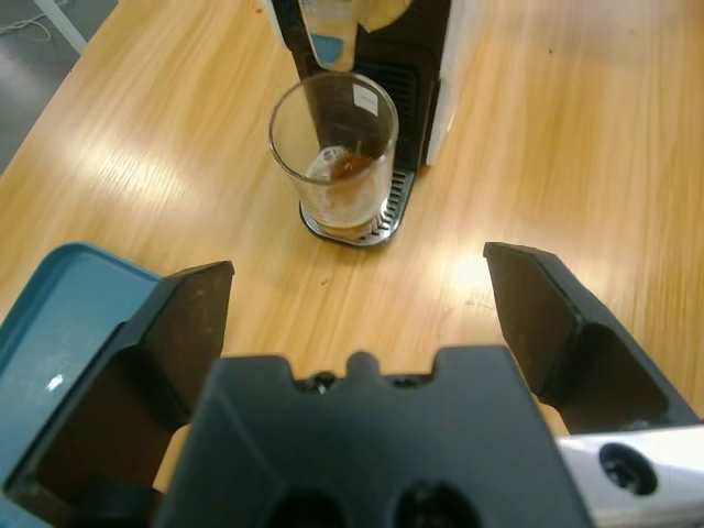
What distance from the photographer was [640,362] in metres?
0.063

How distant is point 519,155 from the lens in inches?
11.42

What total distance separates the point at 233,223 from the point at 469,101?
0.247 metres

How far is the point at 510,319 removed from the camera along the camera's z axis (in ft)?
0.334

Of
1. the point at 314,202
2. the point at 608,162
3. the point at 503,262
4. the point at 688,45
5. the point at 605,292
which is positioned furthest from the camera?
the point at 688,45

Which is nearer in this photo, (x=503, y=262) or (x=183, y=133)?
(x=503, y=262)

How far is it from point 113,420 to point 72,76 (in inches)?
18.60

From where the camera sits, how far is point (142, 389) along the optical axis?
75mm

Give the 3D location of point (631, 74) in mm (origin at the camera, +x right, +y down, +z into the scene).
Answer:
(262, -203, 305)

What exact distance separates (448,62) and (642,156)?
228mm

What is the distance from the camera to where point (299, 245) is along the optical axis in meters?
0.281

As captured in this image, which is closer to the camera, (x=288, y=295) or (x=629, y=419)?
(x=629, y=419)

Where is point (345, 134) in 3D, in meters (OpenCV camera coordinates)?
(-0.009, -0.107, 0.231)

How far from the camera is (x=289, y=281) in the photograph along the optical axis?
27.3cm

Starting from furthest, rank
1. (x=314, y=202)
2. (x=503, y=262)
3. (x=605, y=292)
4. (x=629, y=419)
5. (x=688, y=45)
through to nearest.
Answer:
(x=688, y=45), (x=605, y=292), (x=314, y=202), (x=503, y=262), (x=629, y=419)

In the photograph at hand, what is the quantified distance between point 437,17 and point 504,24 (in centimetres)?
25.6

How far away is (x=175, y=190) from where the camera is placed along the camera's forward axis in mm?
304

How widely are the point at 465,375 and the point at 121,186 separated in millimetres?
369

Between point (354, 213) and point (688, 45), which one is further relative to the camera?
point (688, 45)

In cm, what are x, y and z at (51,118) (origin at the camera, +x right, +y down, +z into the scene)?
(-33.0, -17.9, 33.8)

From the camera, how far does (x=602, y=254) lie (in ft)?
0.859

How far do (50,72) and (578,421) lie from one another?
87.24 inches

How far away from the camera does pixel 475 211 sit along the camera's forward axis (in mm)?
279
